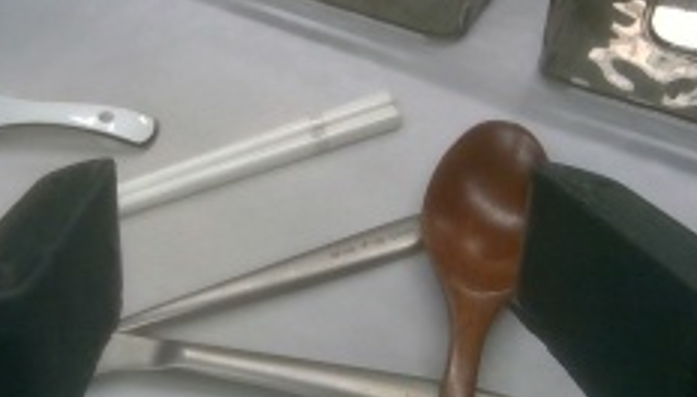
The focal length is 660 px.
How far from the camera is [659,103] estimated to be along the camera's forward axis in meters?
0.248

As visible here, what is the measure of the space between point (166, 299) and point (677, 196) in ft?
0.570

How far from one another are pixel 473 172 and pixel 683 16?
0.131m

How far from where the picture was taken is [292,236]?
0.231 m

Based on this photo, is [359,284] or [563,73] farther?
[563,73]

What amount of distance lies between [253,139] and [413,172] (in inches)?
2.53

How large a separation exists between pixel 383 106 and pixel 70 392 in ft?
0.666

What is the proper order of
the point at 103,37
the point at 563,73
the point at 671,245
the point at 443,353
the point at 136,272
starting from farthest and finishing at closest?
1. the point at 103,37
2. the point at 563,73
3. the point at 136,272
4. the point at 443,353
5. the point at 671,245

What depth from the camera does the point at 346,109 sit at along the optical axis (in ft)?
0.871

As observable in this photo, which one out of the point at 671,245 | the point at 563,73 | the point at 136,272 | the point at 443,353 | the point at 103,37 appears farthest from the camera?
the point at 103,37

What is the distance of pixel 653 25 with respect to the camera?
0.228 m

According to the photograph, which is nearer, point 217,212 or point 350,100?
point 217,212

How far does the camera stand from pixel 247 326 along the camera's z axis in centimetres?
21.0

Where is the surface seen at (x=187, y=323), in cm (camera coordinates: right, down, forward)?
(-5.3, 4.1, 21.1)

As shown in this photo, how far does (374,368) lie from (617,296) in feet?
0.417

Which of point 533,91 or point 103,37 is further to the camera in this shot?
point 103,37

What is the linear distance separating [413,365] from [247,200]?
0.279 ft

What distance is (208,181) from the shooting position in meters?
0.248

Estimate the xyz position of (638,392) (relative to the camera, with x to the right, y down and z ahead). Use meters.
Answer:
(0.033, 0.022, 0.081)

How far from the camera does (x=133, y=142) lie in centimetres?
25.8

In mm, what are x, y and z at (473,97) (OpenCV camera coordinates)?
(48, -40, 266)

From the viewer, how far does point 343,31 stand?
0.296 meters

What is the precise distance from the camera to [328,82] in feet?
0.909
